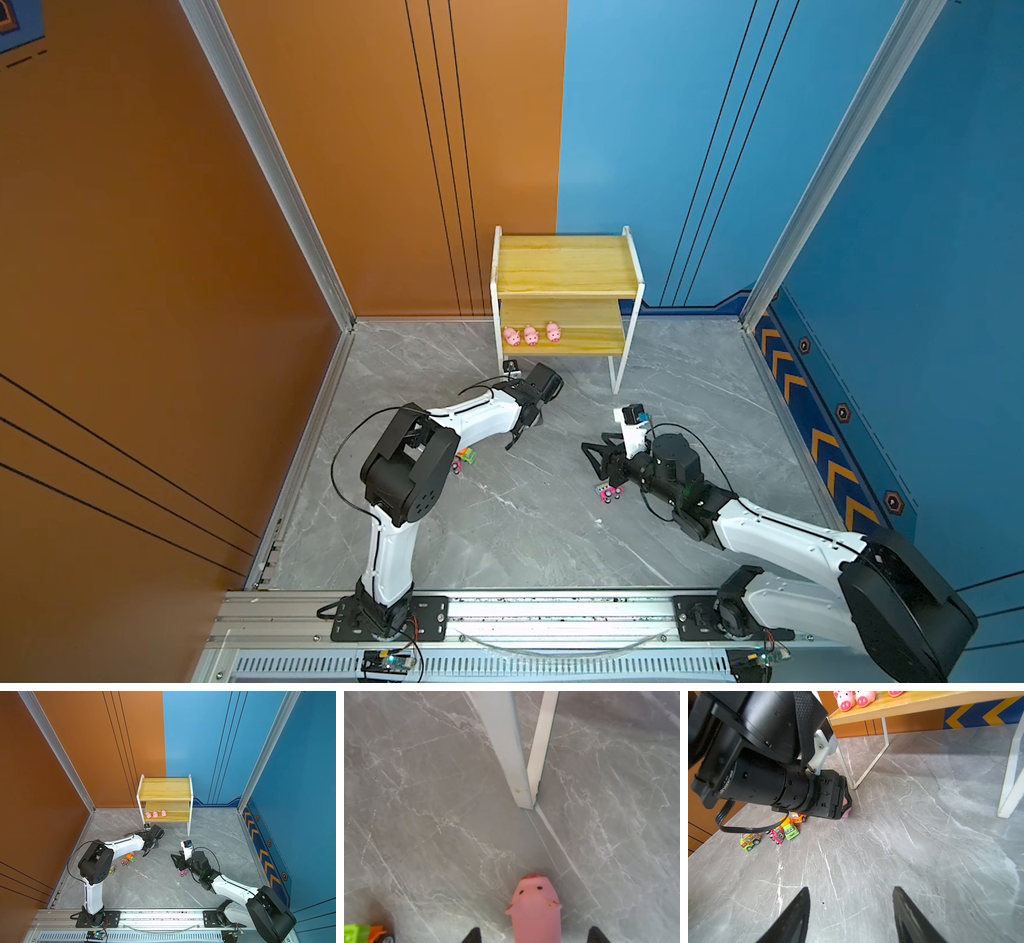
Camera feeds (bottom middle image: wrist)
- pointing at the shelf leg at (507, 743): required horizontal and vertical move
A: 0.9 centimeters to the left / 8.5 centimeters down B: 0.9 centimeters to the left / 8.5 centimeters up
- B: 0.9 centimeters to the left / 8.5 centimeters up
- How far ahead of the fingertips, in the direction they point, is the shelf leg at (507, 743)? I need it in centimetres.
- 0.8 centimeters
